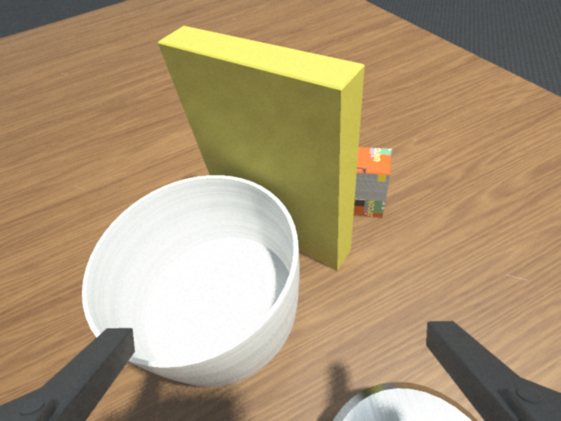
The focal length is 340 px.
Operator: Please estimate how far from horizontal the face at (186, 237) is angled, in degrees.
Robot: 83°.
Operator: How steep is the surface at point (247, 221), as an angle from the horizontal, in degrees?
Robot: 84°.
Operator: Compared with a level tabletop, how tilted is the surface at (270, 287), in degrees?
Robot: 0°.
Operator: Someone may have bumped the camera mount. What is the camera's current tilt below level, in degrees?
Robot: 50°.
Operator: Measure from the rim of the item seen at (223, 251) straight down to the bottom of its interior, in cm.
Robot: 6.4cm.
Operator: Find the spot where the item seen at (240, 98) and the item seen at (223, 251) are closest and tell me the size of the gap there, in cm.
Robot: 0.5cm.
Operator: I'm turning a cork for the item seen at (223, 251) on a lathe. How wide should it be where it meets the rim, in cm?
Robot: 11.9cm.
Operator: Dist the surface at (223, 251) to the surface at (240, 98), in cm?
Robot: 13.2cm.
